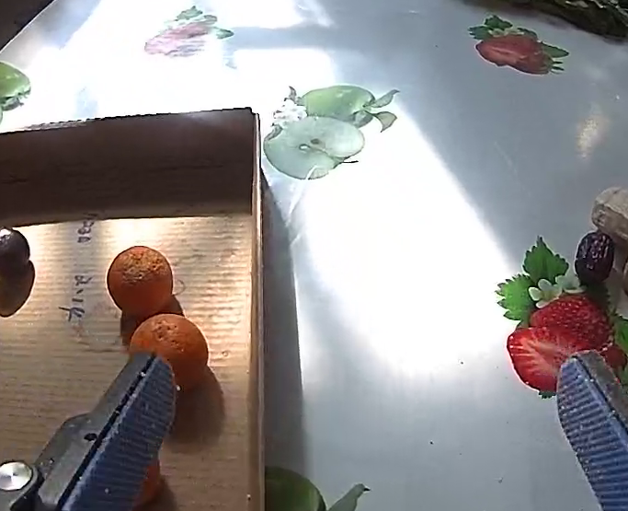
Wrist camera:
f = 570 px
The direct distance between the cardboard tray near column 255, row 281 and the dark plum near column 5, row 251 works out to 14cm.
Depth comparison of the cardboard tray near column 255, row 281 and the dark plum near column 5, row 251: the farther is the dark plum.
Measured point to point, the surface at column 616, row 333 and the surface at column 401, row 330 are 10cm apart.
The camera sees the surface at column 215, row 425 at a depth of 22cm.
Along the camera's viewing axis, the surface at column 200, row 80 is 39cm out.
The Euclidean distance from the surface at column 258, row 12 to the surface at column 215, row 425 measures 36cm.
